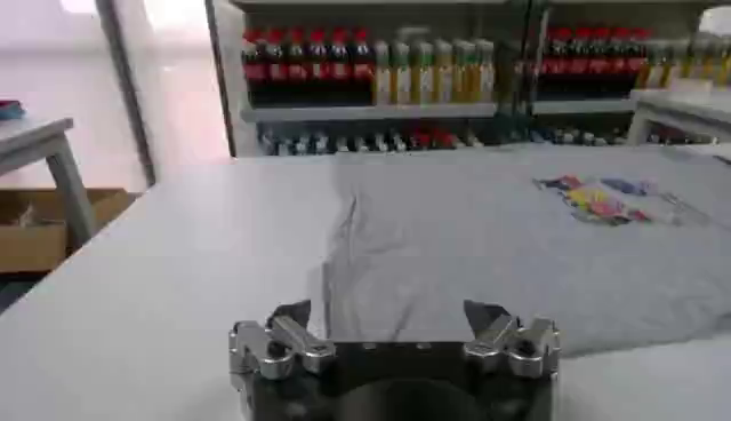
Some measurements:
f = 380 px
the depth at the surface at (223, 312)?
About 27.4 cm
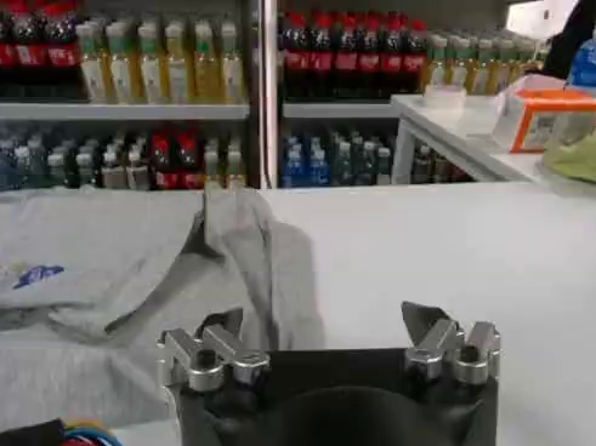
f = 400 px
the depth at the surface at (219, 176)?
About 124.5 cm
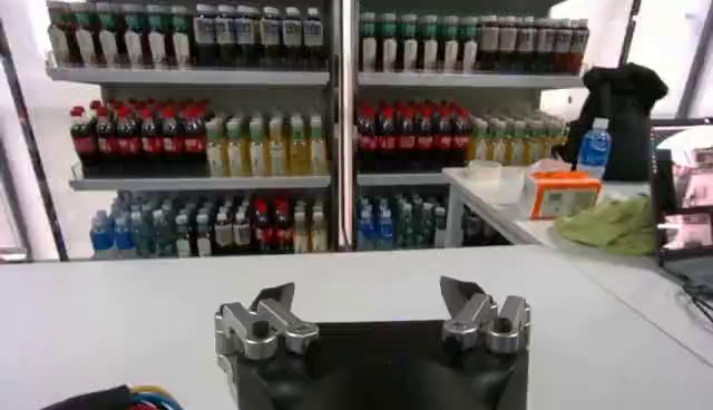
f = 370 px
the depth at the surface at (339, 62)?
About 110.9 cm
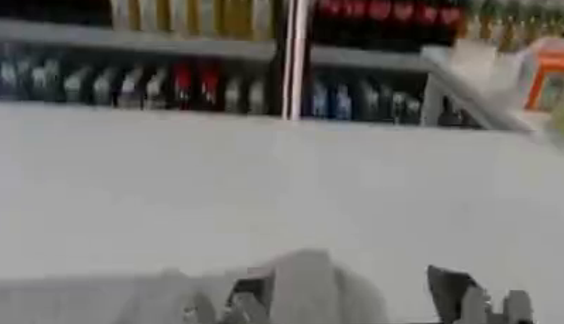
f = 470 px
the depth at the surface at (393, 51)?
About 134.1 cm
